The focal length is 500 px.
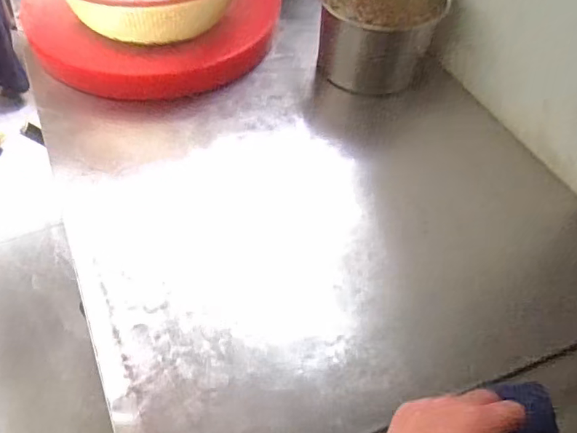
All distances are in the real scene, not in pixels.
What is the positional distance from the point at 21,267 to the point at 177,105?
2.923ft

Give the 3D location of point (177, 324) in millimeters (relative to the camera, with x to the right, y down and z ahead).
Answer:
(-117, 113, 514)

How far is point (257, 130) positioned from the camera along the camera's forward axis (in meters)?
0.700

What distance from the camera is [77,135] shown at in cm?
66.6

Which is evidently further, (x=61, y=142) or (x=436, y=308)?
(x=61, y=142)

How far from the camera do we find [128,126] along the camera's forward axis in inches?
27.17

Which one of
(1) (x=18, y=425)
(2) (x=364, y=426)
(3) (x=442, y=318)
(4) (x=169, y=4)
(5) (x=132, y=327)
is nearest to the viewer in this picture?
(2) (x=364, y=426)

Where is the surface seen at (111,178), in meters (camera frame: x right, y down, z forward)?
(-0.231, -0.049, 0.636)

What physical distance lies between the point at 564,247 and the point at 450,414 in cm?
36.3

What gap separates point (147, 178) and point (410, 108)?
0.382 metres

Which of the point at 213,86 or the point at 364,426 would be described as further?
the point at 213,86

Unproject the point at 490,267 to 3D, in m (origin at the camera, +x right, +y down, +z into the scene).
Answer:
(0.236, 0.061, 0.617)

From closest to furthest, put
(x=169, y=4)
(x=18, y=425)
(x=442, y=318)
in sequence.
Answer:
(x=442, y=318)
(x=169, y=4)
(x=18, y=425)

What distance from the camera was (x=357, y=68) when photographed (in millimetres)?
764

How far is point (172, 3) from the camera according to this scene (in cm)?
65.5

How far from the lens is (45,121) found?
2.200ft

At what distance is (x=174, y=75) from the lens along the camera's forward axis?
2.340 feet

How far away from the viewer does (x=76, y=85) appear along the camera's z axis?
0.697m

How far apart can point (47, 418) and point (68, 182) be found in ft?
2.577

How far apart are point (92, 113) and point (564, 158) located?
2.038ft

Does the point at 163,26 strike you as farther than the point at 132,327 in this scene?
Yes

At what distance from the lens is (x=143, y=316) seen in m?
0.516

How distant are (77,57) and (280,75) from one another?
299 mm
